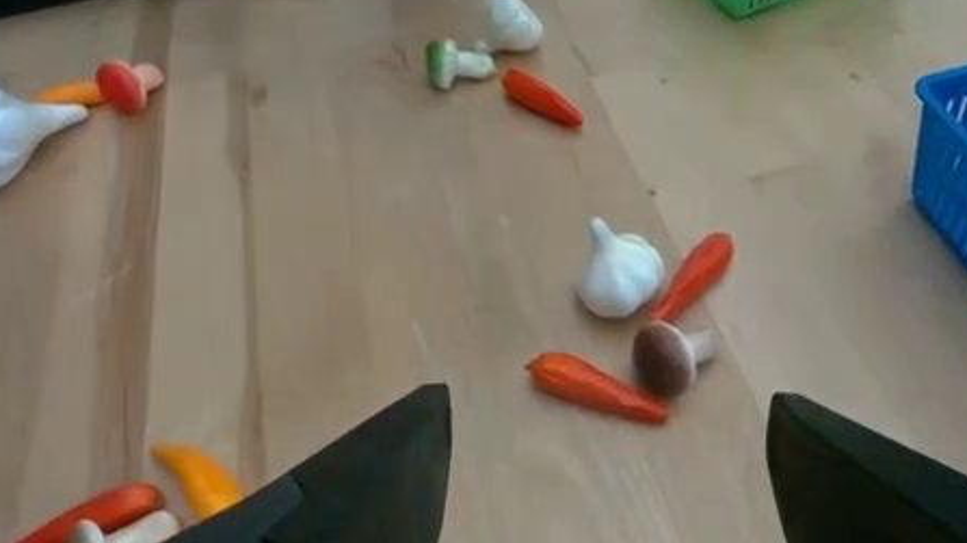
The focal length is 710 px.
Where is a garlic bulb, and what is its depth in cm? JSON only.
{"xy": [617, 271], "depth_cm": 27.8}
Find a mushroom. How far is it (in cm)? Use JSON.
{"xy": [667, 353], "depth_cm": 26.0}
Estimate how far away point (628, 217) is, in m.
0.326
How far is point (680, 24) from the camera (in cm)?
41.1
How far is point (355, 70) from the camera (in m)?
0.408
